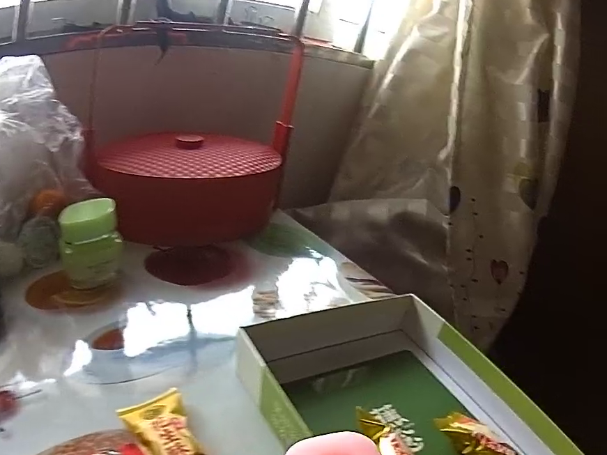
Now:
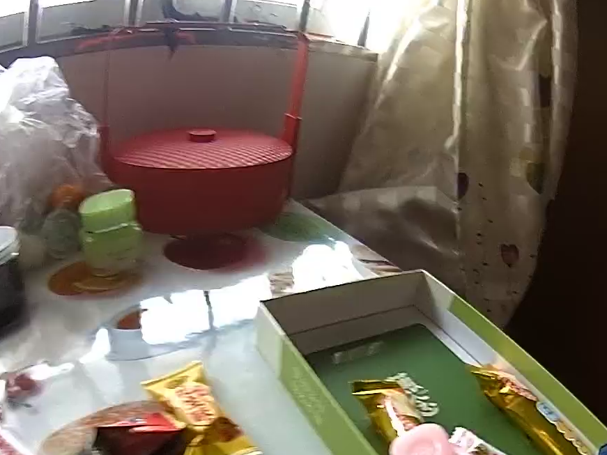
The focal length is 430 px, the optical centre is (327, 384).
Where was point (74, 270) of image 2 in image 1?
[53, 280]
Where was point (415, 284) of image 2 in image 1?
[404, 309]
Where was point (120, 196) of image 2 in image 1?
[101, 206]
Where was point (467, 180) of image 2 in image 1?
[459, 194]
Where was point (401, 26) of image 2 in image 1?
[399, 33]
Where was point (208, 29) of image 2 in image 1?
[202, 30]
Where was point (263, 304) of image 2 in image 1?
[244, 330]
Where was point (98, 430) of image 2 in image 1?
out of view
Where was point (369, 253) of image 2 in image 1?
[356, 271]
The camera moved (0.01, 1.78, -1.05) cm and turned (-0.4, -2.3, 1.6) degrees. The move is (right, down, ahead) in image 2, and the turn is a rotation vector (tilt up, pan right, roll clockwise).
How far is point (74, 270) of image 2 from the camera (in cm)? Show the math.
Same point in image 1: (53, 280)
Lens distortion: too large to triangulate
Estimated depth ≈ 33.3 cm
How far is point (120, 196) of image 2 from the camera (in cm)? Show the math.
Same point in image 1: (101, 206)
Lens distortion: too large to triangulate
Estimated depth ≈ 31.4 cm
